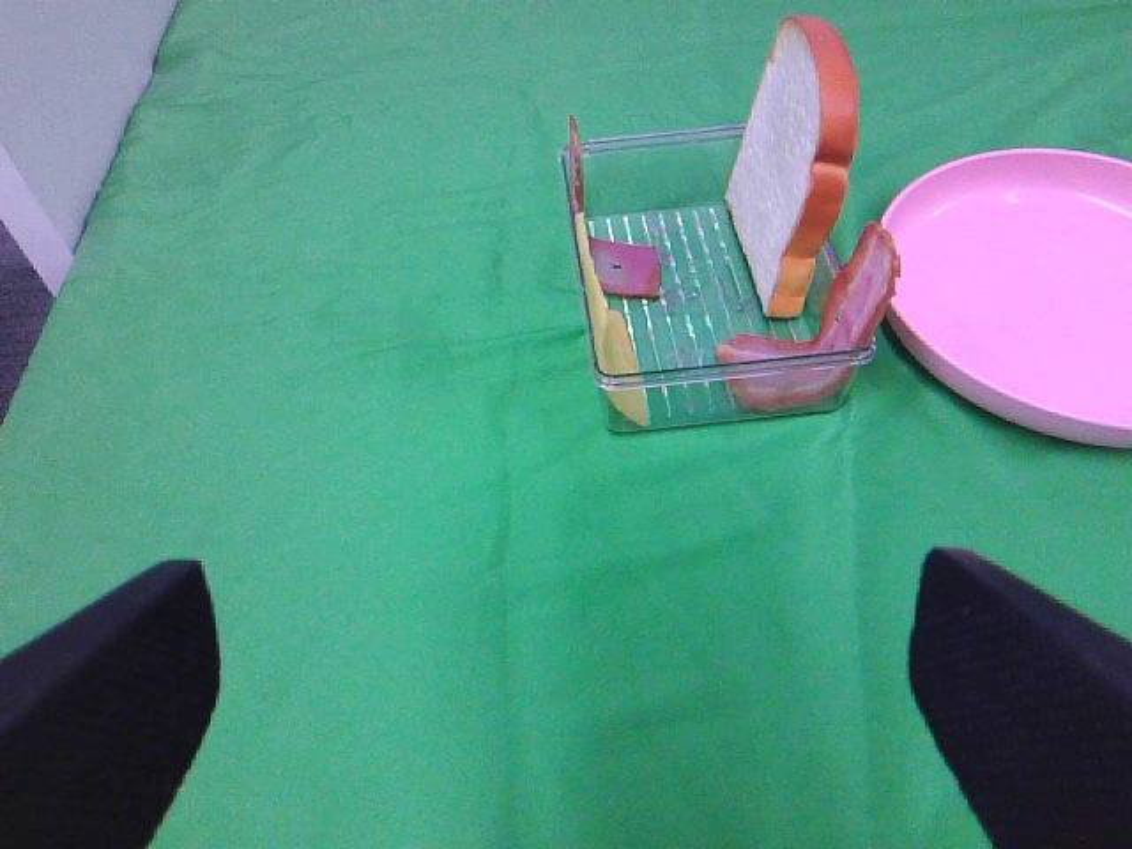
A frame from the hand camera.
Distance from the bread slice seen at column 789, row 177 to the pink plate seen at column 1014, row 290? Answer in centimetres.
Roughly 15.4 cm in a straight line.
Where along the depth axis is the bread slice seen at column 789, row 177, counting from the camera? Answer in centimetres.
It's about 44.4 cm away.
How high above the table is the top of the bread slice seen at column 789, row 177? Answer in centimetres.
It reaches 13.9 cm.
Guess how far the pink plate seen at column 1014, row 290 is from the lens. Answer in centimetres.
About 49.1 cm.
